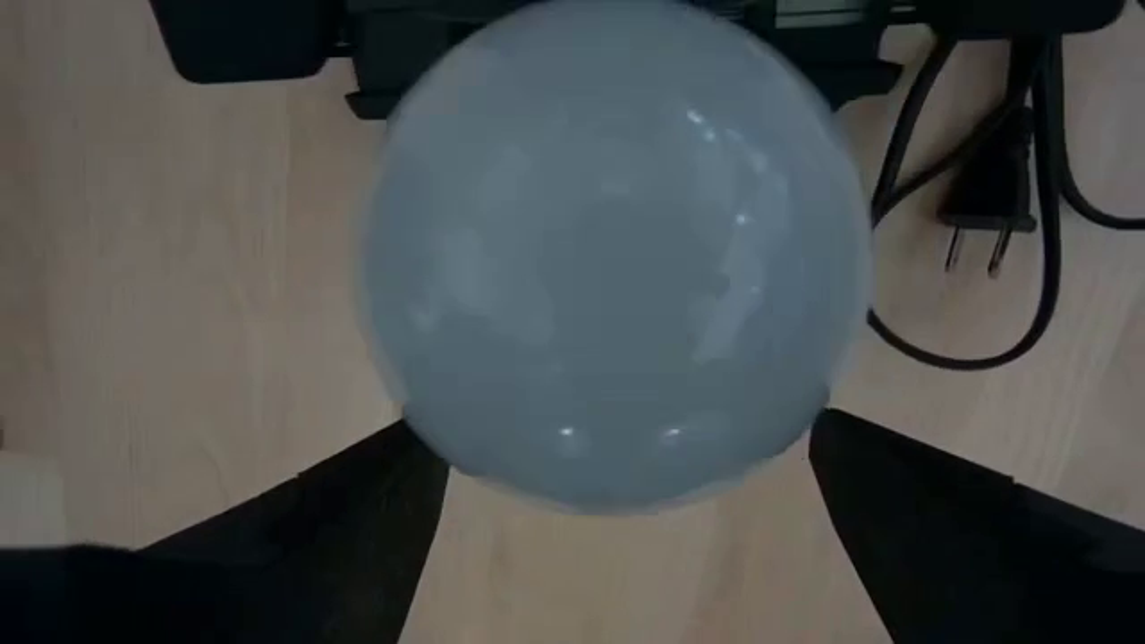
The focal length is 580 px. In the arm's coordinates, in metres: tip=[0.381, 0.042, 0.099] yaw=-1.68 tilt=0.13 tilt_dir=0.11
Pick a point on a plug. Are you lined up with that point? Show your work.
Plug: pixel (988, 197)
Spot straight below the gripper: (633, 424)
Error right in the picture ≈ 0.122 m
Error up in the picture ≈ 0.040 m
Picture right, in the arm's axes = (cos(yaw), sin(yaw)) = (cos(-1.68), sin(-1.68)) = (-0.109, -0.994)
Picture up, in the arm's axes = (-sin(yaw), cos(yaw)) = (0.994, -0.109)
Move = error right · picture right + error up · picture up = 0.122 · (-0.109, -0.994) + 0.040 · (0.994, -0.109) = (0.026, -0.126) m
Goal = tip + move = (0.381, 0.042) + (0.026, -0.126) = (0.407, -0.084) m
Distance to move = √(0.026² + (-0.126)²) = 0.129 m
Lined up (within 0.02 m)? 0.129 ≥ 0.02, so no
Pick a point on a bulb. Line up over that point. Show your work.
Bulb: pixel (618, 260)
Spot straight below the gripper: (633, 424)
Error right in the picture ≈ -0.005 m
Error up in the picture ≈ 0.034 m
Picture right, in the arm's axes = (cos(yaw), sin(yaw)) = (cos(-1.68), sin(-1.68)) = (-0.109, -0.994)
Picture up, in the arm's axes = (-sin(yaw), cos(yaw)) = (0.994, -0.109)
Move = error right · picture right + error up · picture up = -0.005 · (-0.109, -0.994) + 0.034 · (0.994, -0.109) = (0.034, 0.001) m
Goal = tip + move = (0.381, 0.042) + (0.034, 0.001) = (0.415, 0.043) m
Distance to move = √(0.034² + 0.001²) = 0.034 m
Lined up already (within 0.02 m)? 0.034 ≥ 0.02, so no
